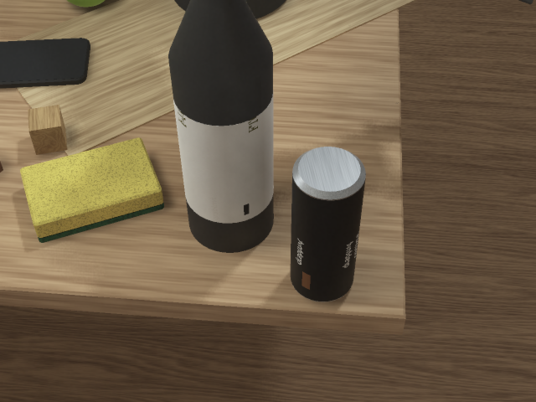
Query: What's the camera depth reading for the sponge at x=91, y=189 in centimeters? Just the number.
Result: 72.3
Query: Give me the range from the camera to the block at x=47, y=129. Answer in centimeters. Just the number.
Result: 76.6
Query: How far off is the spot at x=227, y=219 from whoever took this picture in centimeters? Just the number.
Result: 67.4
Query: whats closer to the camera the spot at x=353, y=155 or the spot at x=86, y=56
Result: spot at x=353, y=155
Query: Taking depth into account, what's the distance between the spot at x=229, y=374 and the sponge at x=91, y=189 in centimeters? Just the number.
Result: 101.6
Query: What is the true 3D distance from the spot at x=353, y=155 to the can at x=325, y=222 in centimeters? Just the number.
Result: 5.3
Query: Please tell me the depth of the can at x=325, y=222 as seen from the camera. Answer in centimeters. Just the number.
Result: 59.3
